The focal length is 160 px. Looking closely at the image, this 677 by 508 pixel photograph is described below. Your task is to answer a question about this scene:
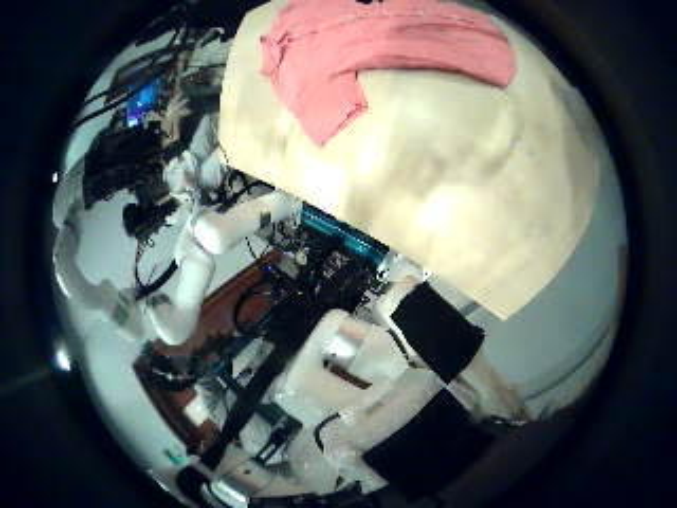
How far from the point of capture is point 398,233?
360 mm

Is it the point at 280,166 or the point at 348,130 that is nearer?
the point at 348,130

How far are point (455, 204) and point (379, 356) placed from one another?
0.312m

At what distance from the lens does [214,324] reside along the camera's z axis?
1185mm

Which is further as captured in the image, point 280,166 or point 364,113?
point 280,166

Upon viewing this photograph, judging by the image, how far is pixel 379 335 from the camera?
0.769ft

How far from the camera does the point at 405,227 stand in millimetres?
344

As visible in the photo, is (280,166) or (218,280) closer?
(280,166)

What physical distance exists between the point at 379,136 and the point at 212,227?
1.381 feet

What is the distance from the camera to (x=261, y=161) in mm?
463

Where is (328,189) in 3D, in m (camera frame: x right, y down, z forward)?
(-0.011, -0.156, 0.397)

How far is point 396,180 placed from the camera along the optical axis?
0.303 metres

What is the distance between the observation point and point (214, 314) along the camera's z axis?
1233 mm

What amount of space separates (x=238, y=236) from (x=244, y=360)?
1.990 ft

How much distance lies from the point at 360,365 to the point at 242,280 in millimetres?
1690

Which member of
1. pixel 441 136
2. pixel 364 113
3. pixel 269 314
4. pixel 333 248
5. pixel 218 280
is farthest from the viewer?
pixel 218 280

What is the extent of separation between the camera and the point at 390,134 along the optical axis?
0.851ft

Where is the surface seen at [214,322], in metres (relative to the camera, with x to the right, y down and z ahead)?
(-1.112, 0.687, 1.194)

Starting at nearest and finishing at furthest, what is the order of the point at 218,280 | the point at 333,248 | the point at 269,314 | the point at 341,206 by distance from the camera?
the point at 341,206 → the point at 333,248 → the point at 269,314 → the point at 218,280

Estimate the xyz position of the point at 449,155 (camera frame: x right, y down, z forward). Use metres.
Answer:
(0.214, -0.173, 0.223)

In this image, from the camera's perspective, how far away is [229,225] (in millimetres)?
352

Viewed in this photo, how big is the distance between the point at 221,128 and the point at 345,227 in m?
0.683

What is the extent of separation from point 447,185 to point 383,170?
132mm
